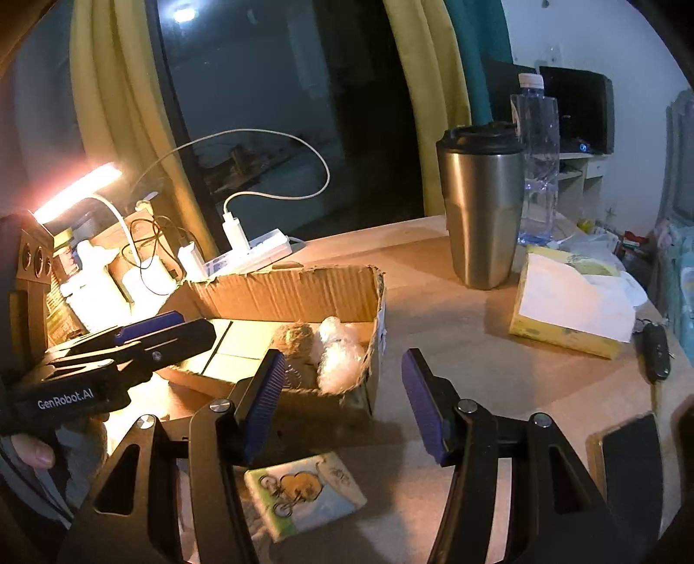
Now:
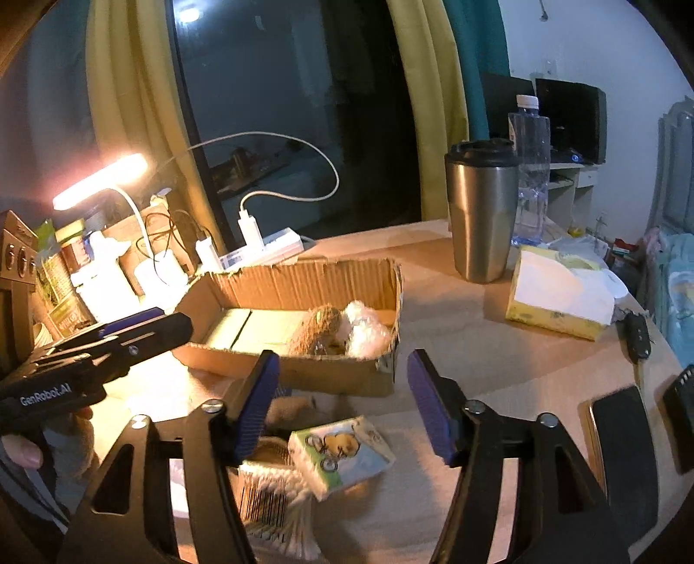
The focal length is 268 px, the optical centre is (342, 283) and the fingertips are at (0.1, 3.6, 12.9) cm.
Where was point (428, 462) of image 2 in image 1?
[404, 503]
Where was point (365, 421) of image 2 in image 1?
[334, 458]
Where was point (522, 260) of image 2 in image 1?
[530, 266]
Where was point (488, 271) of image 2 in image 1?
[490, 276]
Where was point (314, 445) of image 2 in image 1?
[268, 487]
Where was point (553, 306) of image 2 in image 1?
[565, 323]
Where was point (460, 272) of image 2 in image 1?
[460, 277]
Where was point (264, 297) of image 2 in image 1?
[243, 307]
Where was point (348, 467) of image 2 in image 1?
[306, 513]
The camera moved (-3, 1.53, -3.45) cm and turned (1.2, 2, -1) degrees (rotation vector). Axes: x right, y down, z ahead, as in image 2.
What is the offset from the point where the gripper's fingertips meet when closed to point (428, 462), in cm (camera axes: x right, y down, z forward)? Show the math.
Match in image 1: (404, 503)
Lens distortion: too large to triangulate
Estimated depth ≈ 16.3 cm
Right of the camera ≈ 6.5 cm
Down from the camera ≈ 13.6 cm
From the fingertips = (right, down, depth) - fingertips = (6.5, 13.6, 16.3) - (0.1, 3.6, 12.9) = (6.4, 10.0, 3.4) cm
Between the fingers? no
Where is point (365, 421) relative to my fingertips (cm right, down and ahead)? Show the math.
Match in image 1: (334, 458)
Lens distortion: too large to triangulate
Estimated depth ≈ 18.3 cm
Right of the camera ≈ 1.7 cm
Down from the camera ≈ 10.4 cm
From the fingertips = (right, down, depth) - fingertips = (1.7, 10.4, 18.3) - (0.1, 3.6, 12.9) = (1.6, 6.8, 5.4) cm
Between the fingers? no
